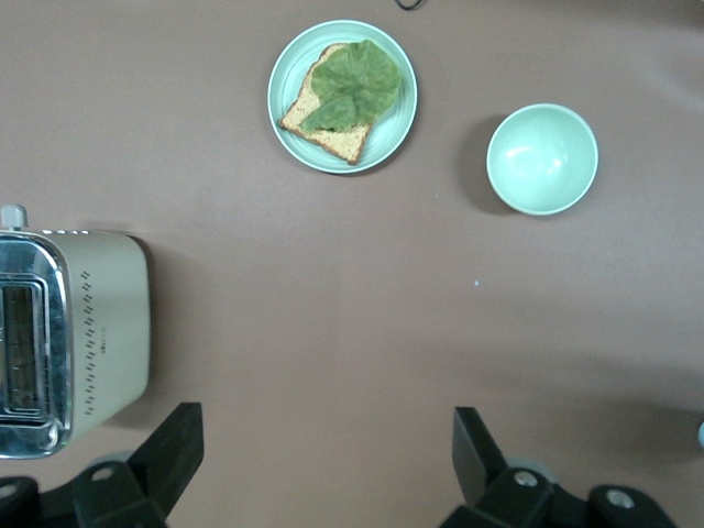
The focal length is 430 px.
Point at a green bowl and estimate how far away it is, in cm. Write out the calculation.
Location: (543, 153)
Opposite edges: (542, 103), (542, 215)
Size in the image = 215 − 103 = 112 px
Physical size ≈ 13.8 cm
Depth = focal length × physical size ÷ size in the image = 430 × 13.8 ÷ 112 = 53.0 cm
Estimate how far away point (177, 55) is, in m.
0.593
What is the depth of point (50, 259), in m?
0.445
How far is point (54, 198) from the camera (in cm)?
61.8
